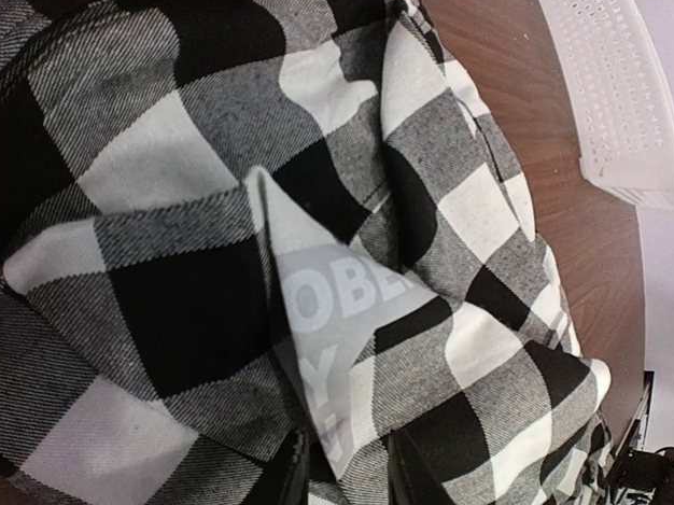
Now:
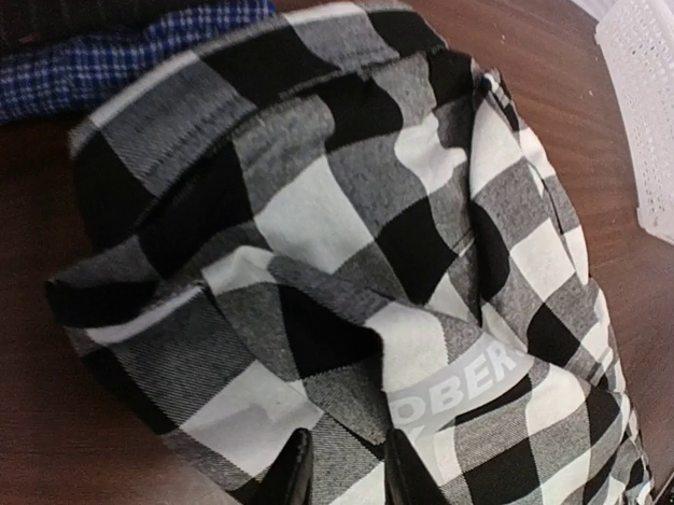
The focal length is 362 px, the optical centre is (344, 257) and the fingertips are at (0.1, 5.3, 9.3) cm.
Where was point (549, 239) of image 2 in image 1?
[486, 188]
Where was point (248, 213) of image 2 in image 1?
[67, 176]
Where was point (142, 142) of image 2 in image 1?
out of view
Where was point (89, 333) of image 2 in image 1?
out of view
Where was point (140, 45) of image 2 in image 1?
out of view
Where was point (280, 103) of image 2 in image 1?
[97, 20]
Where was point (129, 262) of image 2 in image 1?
out of view
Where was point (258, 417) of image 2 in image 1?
[114, 448]
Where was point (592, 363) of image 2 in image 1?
[545, 331]
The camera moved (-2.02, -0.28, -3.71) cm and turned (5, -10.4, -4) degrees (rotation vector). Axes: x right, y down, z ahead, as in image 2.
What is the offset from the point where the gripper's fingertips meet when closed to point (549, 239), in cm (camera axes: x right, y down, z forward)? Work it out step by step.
Match in image 1: (486, 188)
Lens distortion: too large to triangulate
Estimated depth ≈ 18.3 cm
Right of the camera ≈ 11.6 cm
Down from the camera ≈ -1.0 cm
Offset = (right, down, depth) - fingertips = (11.6, -1.0, 18.3) - (0.1, 5.3, 9.3) = (11.5, -6.3, 9.0) cm
Between the fingers? no
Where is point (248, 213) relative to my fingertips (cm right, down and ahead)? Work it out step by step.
Match in image 1: (67, 176)
Lens distortion: too large to triangulate
Estimated depth ≈ 11.8 cm
Right of the camera = (x - centre x) · depth / focal length = (248 - 344) · 11.8 / 362 = -3.1 cm
Down from the camera = (y - centre y) · depth / focal length = (213 - 257) · 11.8 / 362 = -1.4 cm
Offset = (right, down, depth) - fingertips = (-3.1, -1.4, 11.8) - (0.1, 5.3, 9.3) = (-3.2, -6.7, 2.5) cm
Between the fingers? no
